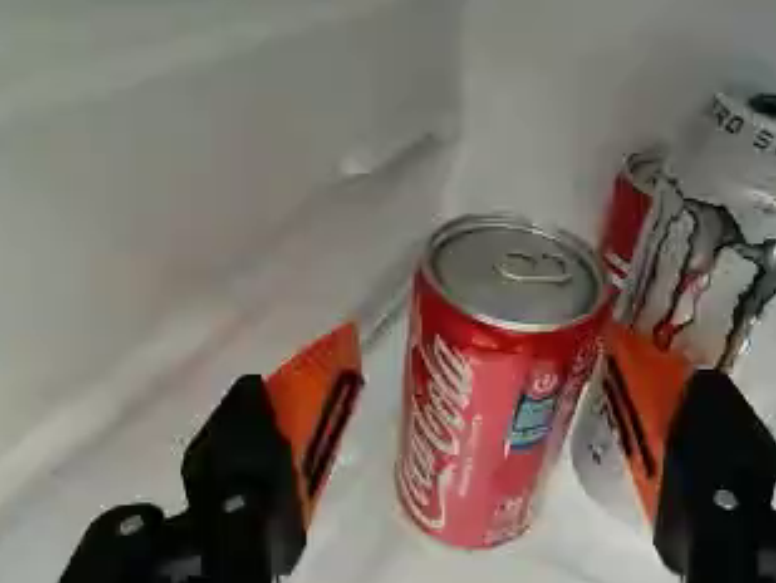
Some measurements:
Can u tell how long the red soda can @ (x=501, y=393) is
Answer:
0.103 m
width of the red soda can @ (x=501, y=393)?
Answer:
0.049 m
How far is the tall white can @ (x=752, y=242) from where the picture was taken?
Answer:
0.145 m
